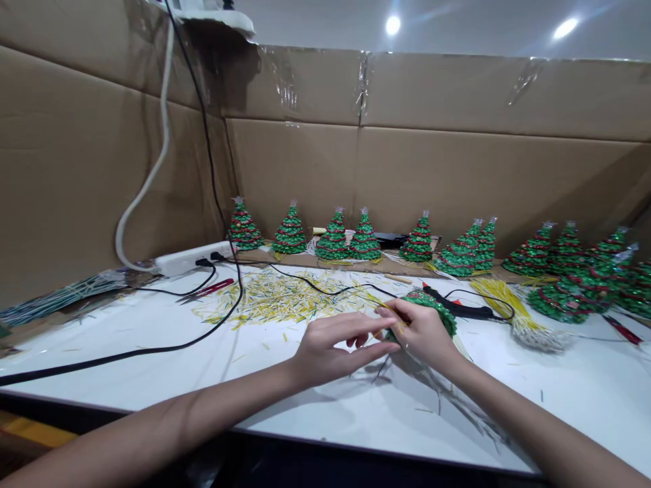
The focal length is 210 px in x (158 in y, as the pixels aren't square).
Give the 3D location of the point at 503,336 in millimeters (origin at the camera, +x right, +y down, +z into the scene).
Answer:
(304, 212, 324)

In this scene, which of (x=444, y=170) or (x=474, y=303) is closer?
(x=474, y=303)

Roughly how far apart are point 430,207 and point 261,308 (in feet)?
1.827

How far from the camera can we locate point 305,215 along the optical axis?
27.70 inches

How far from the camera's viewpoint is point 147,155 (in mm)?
446

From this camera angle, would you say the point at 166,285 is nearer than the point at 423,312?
No

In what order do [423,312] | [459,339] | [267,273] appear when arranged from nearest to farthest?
[423,312] < [459,339] < [267,273]

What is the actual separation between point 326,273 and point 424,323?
32.9 cm

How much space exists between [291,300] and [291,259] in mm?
202

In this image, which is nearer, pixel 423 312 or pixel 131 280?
pixel 423 312

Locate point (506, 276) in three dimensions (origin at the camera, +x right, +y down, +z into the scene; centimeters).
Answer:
(49.4, 11.8, 51.8)

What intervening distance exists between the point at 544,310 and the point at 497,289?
92 mm

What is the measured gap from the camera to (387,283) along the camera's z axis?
489 mm

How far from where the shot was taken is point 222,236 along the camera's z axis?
0.666m

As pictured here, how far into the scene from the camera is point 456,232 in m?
0.610

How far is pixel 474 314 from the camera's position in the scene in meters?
0.363

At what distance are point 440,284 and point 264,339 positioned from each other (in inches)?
15.31

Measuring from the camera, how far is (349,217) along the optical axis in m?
0.658

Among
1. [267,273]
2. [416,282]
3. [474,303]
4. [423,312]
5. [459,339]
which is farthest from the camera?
[267,273]

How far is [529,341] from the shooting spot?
0.944ft

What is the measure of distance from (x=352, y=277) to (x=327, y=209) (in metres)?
0.296

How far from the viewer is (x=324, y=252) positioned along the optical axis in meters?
0.609

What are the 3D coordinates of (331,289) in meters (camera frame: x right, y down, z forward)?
(0.014, 0.130, 0.462)
